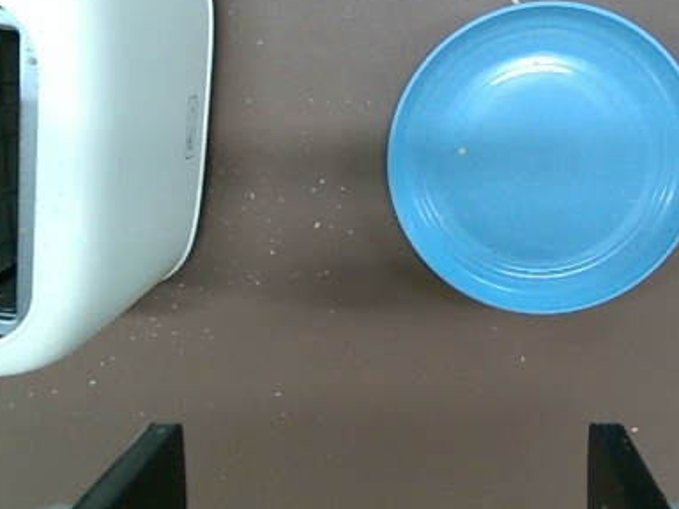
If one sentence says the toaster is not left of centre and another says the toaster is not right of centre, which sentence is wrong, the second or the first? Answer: the first
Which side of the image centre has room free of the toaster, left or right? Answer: right
